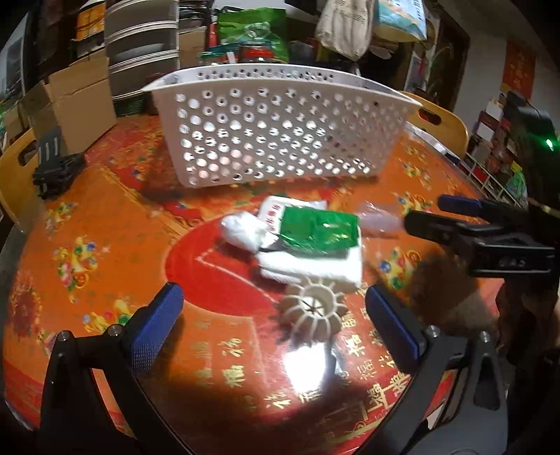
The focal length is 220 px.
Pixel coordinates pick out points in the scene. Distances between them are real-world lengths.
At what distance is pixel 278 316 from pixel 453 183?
1.362 ft

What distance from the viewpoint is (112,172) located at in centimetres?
25.8

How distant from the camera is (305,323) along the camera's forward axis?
0.111 meters

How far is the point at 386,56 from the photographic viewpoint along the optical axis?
2.306 ft

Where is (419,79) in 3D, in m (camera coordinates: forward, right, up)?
(1.512, 1.542, 1.516)

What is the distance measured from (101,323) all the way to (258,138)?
0.214 m

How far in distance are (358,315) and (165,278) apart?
0.157 metres

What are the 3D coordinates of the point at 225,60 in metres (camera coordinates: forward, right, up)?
(0.834, -0.244, 0.810)

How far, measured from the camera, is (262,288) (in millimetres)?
160

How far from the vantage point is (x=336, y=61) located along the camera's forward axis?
2.815 feet

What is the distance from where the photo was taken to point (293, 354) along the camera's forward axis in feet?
0.410

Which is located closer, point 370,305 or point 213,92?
point 370,305

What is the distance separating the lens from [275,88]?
0.495ft

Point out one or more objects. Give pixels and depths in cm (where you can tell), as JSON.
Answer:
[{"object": "white roll", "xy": [242, 233], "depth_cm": 16.4}, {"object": "folded white cloth", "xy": [315, 266], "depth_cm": 14.3}, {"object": "white sachet", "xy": [273, 214], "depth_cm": 20.0}, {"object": "black mount", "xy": [56, 165]}, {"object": "clear plastic bag", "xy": [380, 221]}, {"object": "cardboard box", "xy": [70, 105]}]

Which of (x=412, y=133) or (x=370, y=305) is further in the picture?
(x=412, y=133)

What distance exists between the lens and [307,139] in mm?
200

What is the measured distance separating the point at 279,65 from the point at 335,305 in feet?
1.184

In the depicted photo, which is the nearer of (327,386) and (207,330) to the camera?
(327,386)
